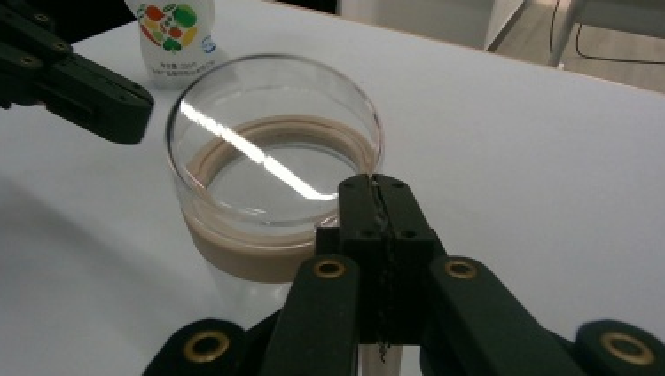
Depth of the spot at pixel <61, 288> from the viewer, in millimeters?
It's roughly 227 millimeters from the lens.
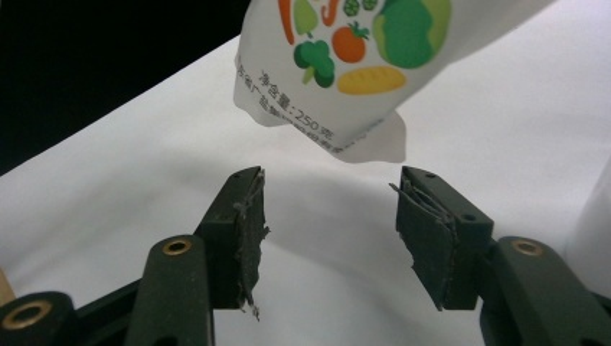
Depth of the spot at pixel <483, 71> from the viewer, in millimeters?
It's roughly 232 millimeters from the lens.
